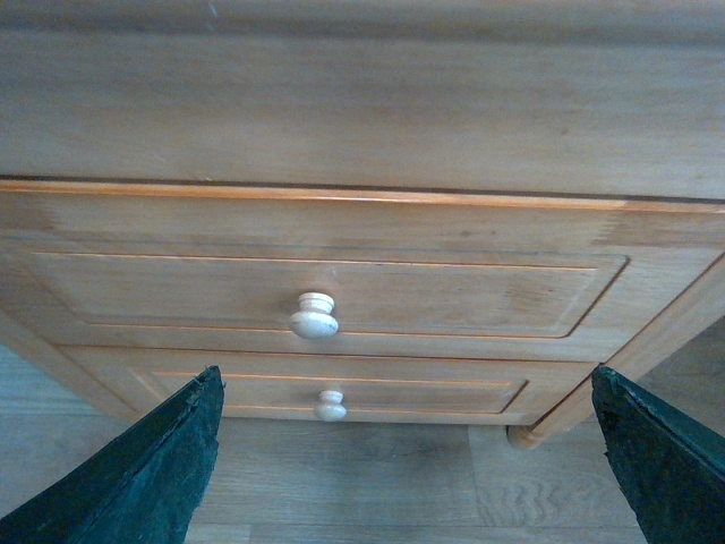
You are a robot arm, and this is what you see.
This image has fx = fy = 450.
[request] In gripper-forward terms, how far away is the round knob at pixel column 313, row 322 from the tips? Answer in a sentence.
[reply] The gripper's remaining advance to be level with the round knob at pixel column 313, row 322 is 0.101 m.
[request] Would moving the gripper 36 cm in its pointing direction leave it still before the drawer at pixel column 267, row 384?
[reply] No.
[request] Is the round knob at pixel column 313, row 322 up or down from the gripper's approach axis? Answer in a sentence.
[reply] In the end effector's frame, pointing straight at the round knob at pixel column 313, row 322 requires the gripper to move down.
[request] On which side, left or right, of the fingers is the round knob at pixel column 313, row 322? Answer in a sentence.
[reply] For alignment with the round knob at pixel column 313, row 322, the direction of travel is left.
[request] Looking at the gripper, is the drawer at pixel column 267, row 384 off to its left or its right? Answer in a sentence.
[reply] From the hand's current position, the drawer at pixel column 267, row 384 is to the left.
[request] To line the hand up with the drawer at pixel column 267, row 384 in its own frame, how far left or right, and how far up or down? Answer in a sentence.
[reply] To center the drawer at pixel column 267, row 384 on the tool axis, the gripper moves 0.082 m to the left and 0.175 m down.
